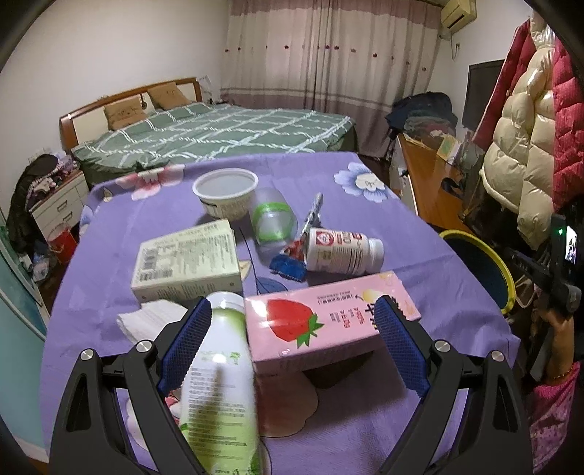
Camera distance of the worktop at (120, 234)?
0.282 m.
Please tell me the depth of the green-label bottle at (219, 376) as seen from the camera.
0.115 m.
Is the distance from the camera to the spot at (340, 364) smaller than the distance from the camera to the pink strawberry carton at (329, 322)?
No.
Assess if the spot at (233, 77) is at a larger distance from the camera than the spot at (116, 331).
Yes.
What's the front-to-back distance from the spot at (281, 161) to the spot at (233, 120), relative to the camera?
1.221 m.
What is the depth value of the spot at (314, 193)?
0.388 m.
From where this photo was taken, how far away is the spot at (350, 378)?
0.161 m.
